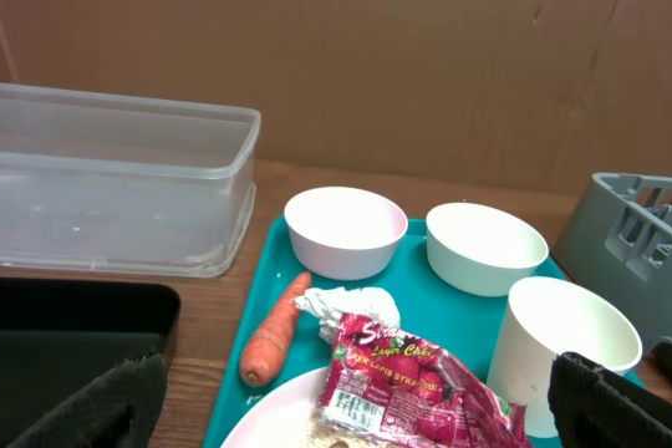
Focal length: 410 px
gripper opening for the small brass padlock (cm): Not visible
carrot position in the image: (275, 330)
